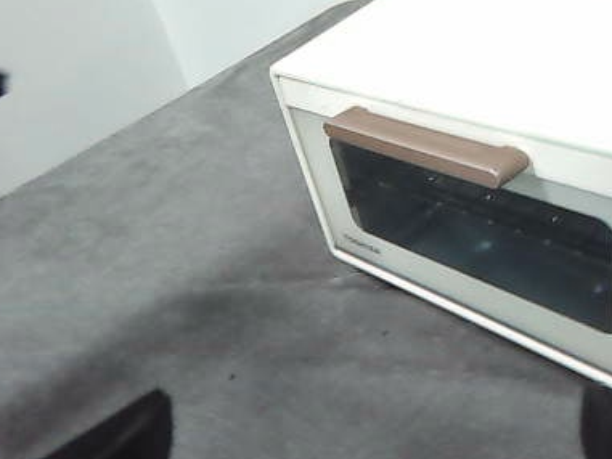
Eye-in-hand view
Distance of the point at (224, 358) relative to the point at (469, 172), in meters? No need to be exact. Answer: 0.29 m
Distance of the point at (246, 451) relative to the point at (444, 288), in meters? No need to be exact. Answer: 0.19 m
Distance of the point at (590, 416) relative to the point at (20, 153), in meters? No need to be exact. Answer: 1.68 m
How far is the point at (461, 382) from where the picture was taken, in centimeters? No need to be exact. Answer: 51 cm
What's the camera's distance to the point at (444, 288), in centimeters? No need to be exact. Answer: 54 cm
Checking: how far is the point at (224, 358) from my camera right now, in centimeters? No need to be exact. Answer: 59 cm
